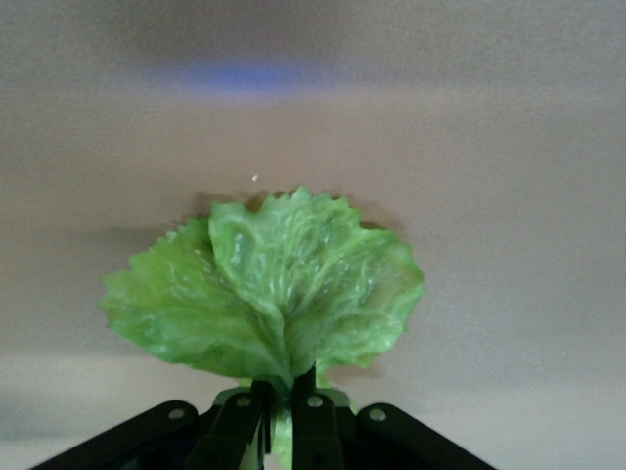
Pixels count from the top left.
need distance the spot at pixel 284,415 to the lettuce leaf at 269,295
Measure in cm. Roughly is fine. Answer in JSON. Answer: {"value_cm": 5}
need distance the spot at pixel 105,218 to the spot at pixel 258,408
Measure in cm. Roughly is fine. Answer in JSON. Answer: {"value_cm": 7}
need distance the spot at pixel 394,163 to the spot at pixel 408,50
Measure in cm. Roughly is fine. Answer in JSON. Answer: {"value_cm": 3}
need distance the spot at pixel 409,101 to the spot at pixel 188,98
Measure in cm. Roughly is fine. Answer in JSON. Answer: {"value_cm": 6}
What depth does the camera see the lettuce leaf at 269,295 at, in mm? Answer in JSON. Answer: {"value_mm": 121}
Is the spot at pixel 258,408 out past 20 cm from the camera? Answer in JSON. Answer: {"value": false}
